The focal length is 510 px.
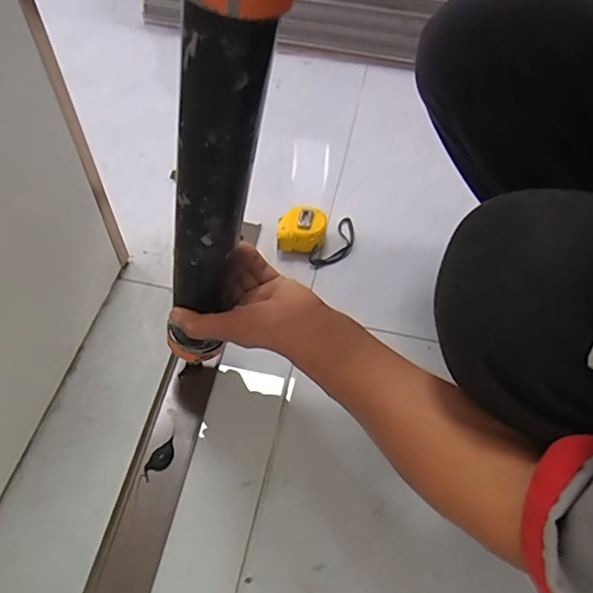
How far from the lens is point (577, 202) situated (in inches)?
11.24

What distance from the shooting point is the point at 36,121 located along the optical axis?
18.66 inches

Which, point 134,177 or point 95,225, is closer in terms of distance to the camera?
point 95,225

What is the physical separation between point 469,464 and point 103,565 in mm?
353

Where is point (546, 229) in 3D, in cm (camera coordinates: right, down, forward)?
(13.4, -3.6, 27.3)

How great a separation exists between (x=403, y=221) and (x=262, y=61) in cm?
50.3

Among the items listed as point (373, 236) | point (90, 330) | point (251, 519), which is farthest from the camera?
point (373, 236)

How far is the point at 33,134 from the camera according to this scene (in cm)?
47.8

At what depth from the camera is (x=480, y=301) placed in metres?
0.28

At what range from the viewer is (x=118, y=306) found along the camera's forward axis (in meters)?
0.64

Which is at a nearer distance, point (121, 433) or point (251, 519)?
point (251, 519)

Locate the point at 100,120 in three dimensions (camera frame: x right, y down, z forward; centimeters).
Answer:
(-32.7, -29.3, 85.5)

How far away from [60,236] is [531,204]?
474 mm

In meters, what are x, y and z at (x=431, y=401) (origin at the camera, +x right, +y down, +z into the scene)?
(0.094, 0.073, 0.354)

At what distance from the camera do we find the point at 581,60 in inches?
16.69

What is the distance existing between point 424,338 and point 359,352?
25.1 centimetres

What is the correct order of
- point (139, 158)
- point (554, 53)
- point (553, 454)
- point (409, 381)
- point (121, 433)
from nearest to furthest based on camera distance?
point (553, 454)
point (409, 381)
point (554, 53)
point (121, 433)
point (139, 158)

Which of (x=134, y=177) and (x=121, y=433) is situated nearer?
(x=121, y=433)

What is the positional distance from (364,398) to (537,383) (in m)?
0.13

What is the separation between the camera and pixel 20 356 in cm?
54.0

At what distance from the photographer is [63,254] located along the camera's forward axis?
57.0cm

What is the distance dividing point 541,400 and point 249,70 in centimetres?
24.5

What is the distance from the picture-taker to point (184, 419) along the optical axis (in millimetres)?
554
